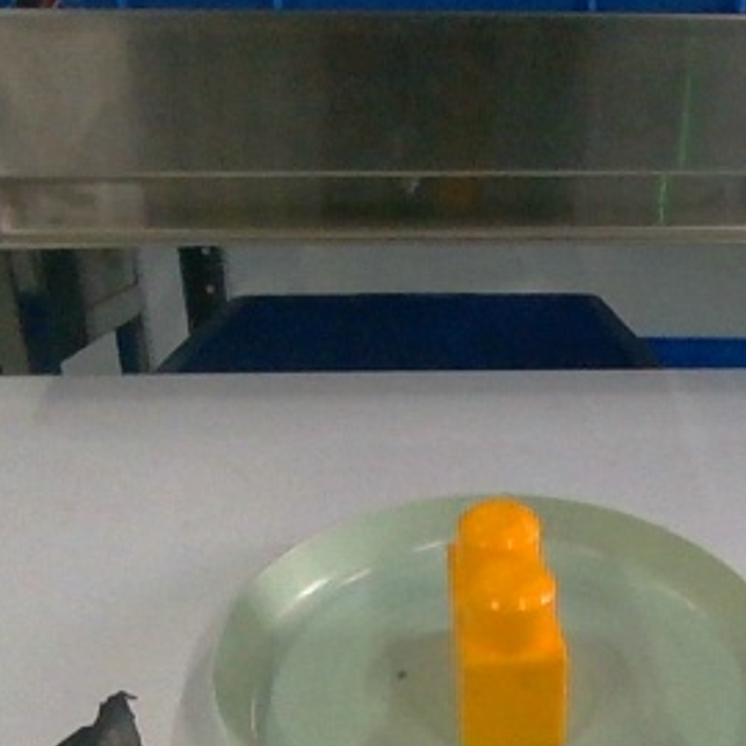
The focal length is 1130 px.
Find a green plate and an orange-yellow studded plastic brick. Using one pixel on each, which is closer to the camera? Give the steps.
Green plate: at (332, 664), depth ≈ 35.7 cm
Orange-yellow studded plastic brick: at (504, 587), depth ≈ 30.6 cm
Compare the depths: 30.6 < 35.7
Closer to the camera: orange-yellow studded plastic brick
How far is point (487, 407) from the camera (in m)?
0.545
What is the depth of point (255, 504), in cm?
46.2
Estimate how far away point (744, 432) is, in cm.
53.1
